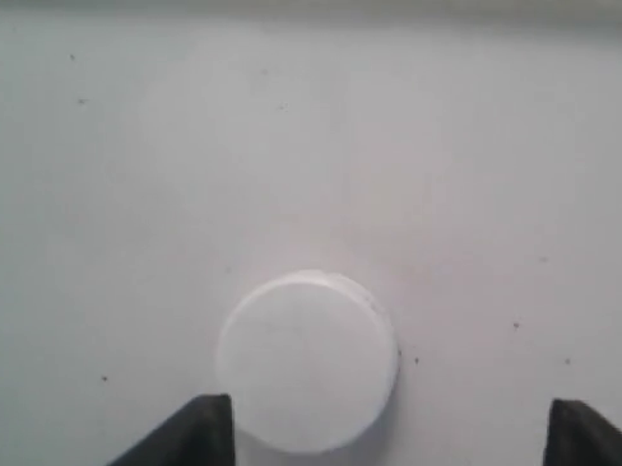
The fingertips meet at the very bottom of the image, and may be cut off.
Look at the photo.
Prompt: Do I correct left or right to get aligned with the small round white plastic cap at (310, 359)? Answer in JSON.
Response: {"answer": "left"}

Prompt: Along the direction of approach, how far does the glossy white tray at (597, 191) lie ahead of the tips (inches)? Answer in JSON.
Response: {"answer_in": 2.0}

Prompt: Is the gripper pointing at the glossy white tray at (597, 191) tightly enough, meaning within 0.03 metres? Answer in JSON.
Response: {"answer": false}

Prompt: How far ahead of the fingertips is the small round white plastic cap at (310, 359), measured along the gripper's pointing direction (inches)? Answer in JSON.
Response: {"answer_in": 1.4}

